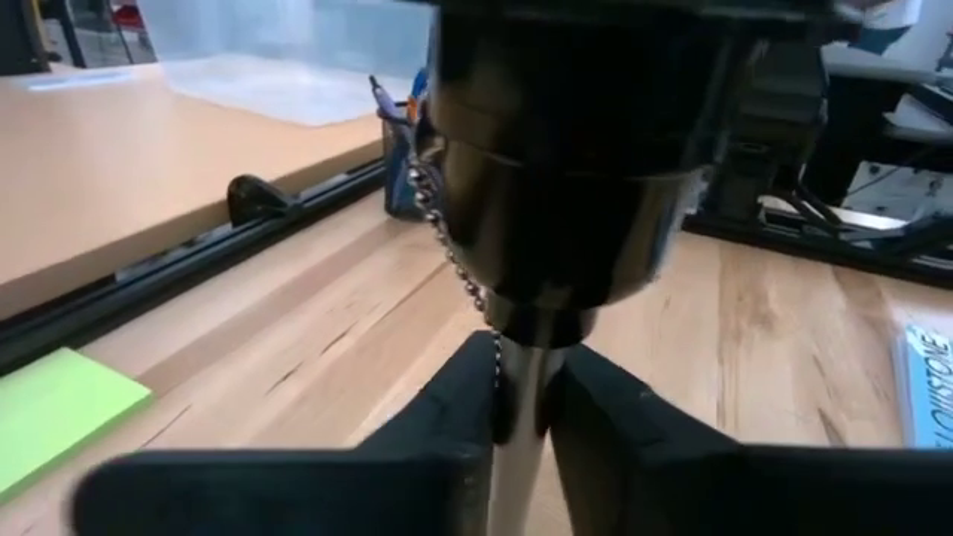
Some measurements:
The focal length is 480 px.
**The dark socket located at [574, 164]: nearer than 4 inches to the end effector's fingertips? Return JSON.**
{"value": true}

